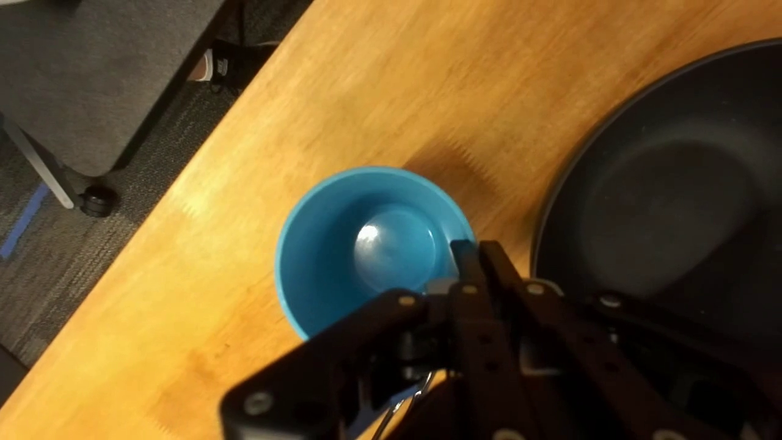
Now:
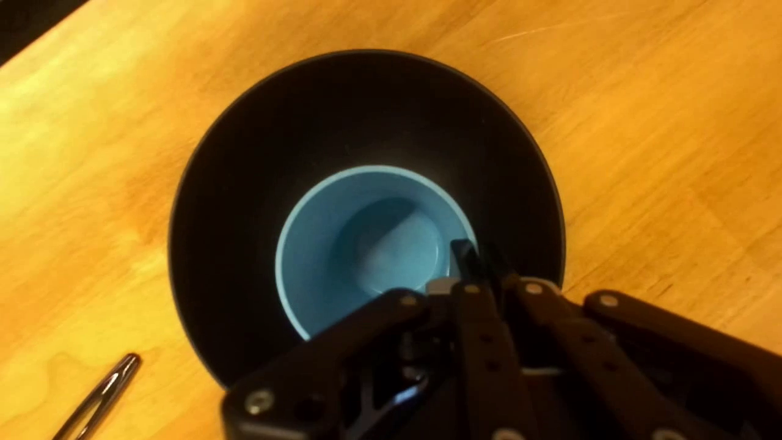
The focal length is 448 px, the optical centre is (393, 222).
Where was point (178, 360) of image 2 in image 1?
hidden
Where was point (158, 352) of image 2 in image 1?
hidden
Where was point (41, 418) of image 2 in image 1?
hidden
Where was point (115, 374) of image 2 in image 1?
hidden
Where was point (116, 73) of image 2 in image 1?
[361, 84]
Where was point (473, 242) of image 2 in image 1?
on the gripper
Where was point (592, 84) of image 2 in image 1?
out of view
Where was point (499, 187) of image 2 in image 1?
out of view
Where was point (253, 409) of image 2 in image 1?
on the gripper
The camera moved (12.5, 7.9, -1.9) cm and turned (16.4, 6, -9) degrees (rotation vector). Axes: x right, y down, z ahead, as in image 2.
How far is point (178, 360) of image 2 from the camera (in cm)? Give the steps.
Same point in image 1: hidden, so can't triangulate
Depth by eye ≈ 25.5 cm
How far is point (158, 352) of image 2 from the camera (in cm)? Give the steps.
Same point in image 1: hidden, so can't triangulate
Depth by eye ≈ 25.5 cm
